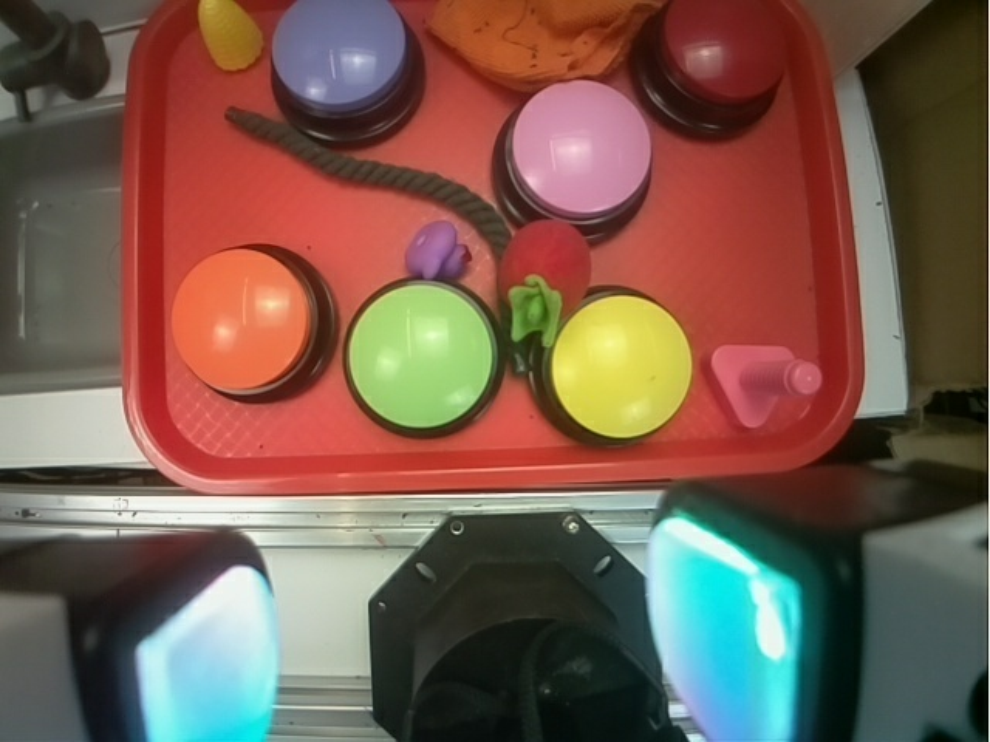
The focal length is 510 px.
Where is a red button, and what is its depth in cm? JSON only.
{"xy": [723, 51], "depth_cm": 25.3}
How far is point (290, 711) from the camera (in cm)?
27.5
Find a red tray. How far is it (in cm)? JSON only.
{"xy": [466, 461], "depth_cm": 27.8}
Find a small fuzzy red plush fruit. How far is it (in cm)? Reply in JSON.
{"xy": [545, 257], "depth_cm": 23.4}
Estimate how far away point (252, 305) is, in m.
0.250
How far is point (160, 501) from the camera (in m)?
0.281
